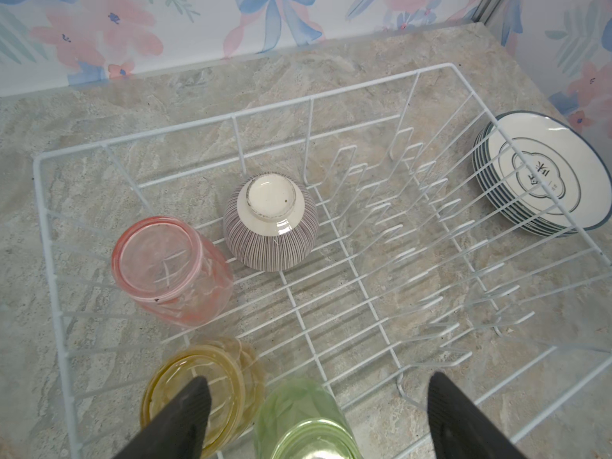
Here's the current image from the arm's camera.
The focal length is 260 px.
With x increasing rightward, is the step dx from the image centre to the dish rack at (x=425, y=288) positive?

yes

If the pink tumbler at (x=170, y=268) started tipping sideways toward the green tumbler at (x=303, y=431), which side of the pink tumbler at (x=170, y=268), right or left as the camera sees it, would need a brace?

right

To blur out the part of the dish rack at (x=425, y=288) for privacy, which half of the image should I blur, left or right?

right

